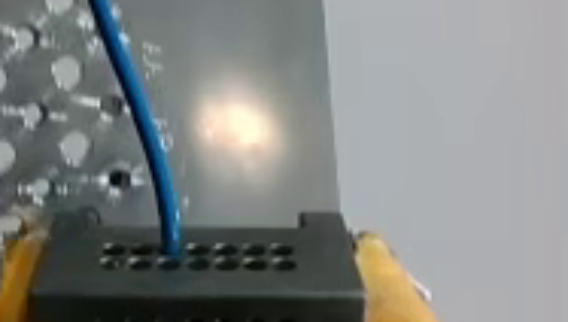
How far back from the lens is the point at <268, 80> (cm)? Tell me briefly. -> 24.9 centimetres from the camera.
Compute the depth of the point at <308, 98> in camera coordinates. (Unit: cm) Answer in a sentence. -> The depth is 25.3 centimetres.
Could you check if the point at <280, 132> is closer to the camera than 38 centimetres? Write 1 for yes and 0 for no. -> 1
